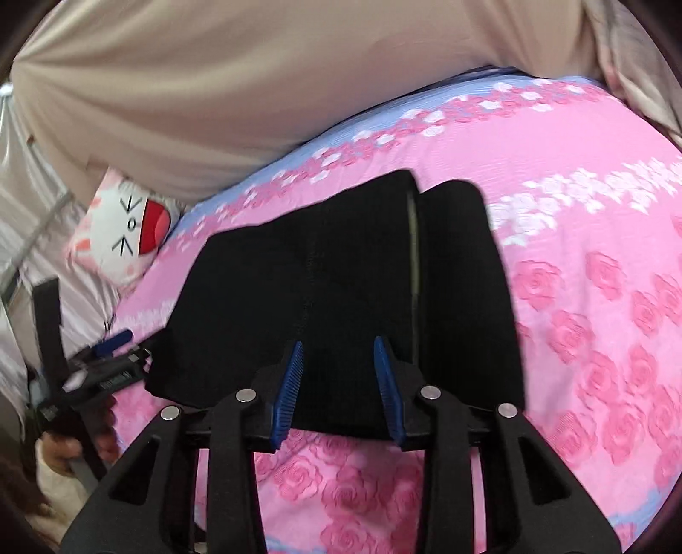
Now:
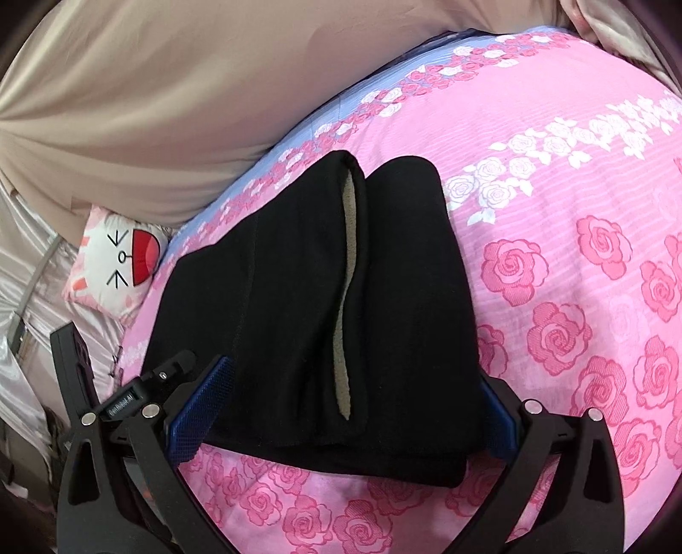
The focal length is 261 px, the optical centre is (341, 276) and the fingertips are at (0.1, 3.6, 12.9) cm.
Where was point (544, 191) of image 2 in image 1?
[564, 227]
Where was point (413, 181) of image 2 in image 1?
[465, 205]
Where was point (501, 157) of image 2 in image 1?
[533, 194]
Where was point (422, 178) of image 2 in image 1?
[473, 204]
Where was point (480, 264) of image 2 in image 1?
[512, 277]
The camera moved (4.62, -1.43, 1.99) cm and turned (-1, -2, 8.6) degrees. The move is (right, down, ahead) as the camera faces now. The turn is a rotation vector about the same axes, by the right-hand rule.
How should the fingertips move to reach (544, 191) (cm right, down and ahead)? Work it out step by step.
Match in image 1: (564, 227)
Lens distortion: too large to triangulate
Estimated depth ≈ 11.7 cm
Right of the camera ≈ 12.4 cm
Down from the camera ≈ -5.2 cm
Offset = (right, down, depth) − fingertips = (12.4, -5.2, 11.7) − (0.1, 3.6, 12.9) = (12.3, -8.8, -1.2) cm
Would the fingertips close on that exact spot? no
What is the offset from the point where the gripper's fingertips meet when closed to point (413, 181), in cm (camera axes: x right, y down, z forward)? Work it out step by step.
Match in image 1: (465, 205)
Lens distortion: too large to triangulate
Estimated depth ≈ 15.4 cm
Right of the camera ≈ 4.6 cm
Down from the camera ≈ -6.0 cm
Offset = (right, down, depth) − fingertips = (4.6, -6.0, 15.4) − (0.1, 3.6, 12.9) = (4.5, -9.6, 2.5) cm
Would the fingertips close on that exact spot? no
